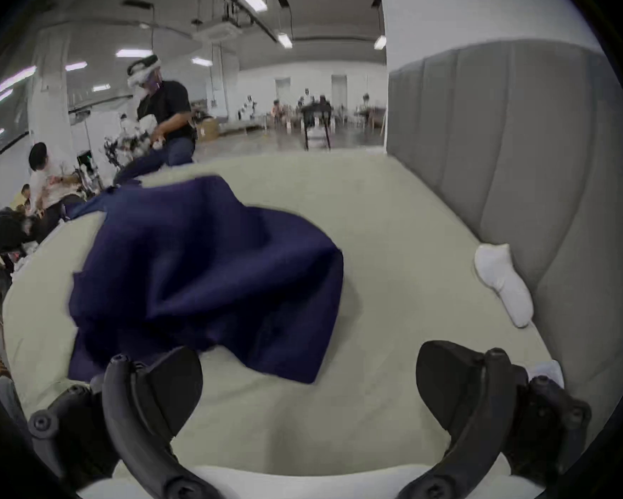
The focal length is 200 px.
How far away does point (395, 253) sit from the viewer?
29.2cm

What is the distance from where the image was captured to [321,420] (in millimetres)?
137

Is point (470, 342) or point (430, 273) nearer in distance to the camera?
point (470, 342)

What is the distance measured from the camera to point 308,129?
259.4cm

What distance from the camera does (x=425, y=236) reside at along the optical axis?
1.065 ft

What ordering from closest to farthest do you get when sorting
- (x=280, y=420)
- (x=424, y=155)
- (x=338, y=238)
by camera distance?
(x=280, y=420) < (x=338, y=238) < (x=424, y=155)

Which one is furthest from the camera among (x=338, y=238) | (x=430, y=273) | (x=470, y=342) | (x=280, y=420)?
(x=338, y=238)

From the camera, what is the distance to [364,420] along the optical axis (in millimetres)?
133

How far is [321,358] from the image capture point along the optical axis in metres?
0.184

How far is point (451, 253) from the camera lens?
288 mm

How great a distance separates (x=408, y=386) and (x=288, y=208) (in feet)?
1.189

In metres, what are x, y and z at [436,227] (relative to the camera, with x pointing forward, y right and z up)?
(0.346, 0.246, 0.042)

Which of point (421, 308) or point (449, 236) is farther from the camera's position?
point (449, 236)

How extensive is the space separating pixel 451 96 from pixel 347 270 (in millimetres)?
428

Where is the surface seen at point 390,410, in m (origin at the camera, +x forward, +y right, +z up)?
(0.137, 0.073, -0.147)

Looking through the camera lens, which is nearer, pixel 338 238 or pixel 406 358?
pixel 406 358

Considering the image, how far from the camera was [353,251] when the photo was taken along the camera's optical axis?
0.980ft

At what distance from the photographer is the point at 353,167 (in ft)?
2.048

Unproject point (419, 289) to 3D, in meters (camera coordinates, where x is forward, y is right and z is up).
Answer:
(0.239, 0.143, -0.052)

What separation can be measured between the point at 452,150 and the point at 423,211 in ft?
0.509

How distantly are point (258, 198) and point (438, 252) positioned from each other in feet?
1.278

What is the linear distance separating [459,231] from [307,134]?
280.3 centimetres

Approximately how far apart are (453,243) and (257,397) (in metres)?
0.376
